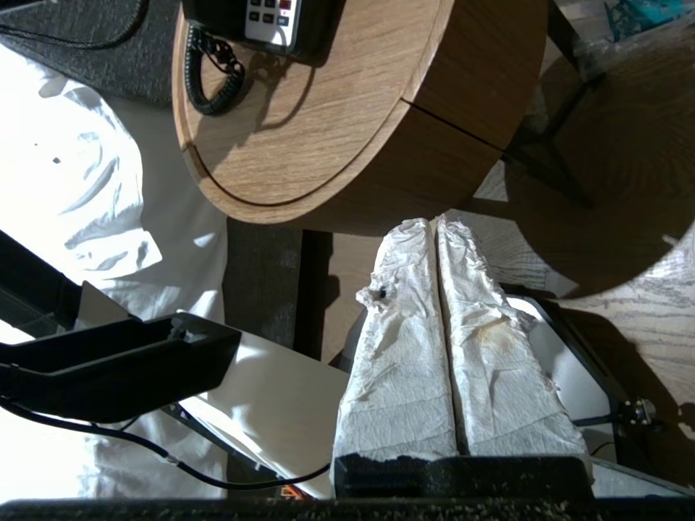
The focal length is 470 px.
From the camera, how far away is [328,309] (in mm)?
1221

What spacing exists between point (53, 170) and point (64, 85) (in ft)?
0.447

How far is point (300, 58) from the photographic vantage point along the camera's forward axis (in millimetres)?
393

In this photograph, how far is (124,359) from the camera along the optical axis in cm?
30.7

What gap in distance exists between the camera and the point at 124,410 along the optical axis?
1.028ft

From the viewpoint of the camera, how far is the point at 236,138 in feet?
1.597

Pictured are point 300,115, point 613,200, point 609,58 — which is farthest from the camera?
point 613,200

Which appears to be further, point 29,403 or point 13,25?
point 13,25

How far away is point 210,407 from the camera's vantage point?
1.168 ft

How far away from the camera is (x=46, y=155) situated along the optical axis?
2.572ft

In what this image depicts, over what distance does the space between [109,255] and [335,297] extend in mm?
554

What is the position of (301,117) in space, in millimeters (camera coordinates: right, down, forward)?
(-38, -125, 412)

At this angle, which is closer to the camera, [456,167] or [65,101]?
[456,167]

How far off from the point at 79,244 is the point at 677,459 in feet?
3.409

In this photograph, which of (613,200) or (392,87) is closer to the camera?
(392,87)

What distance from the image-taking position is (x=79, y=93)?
744 millimetres

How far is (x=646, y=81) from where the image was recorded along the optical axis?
0.732 m

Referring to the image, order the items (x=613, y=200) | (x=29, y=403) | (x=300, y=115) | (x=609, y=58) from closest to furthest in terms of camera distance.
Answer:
(x=29, y=403) → (x=300, y=115) → (x=609, y=58) → (x=613, y=200)

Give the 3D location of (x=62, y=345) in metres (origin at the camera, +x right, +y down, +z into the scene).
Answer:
(-0.187, 0.056, 0.325)

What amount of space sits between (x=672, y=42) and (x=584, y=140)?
0.648ft

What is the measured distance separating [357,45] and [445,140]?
101 millimetres

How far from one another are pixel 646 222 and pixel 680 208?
0.179 ft

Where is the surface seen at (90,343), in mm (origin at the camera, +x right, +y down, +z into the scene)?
(-176, 57, 339)
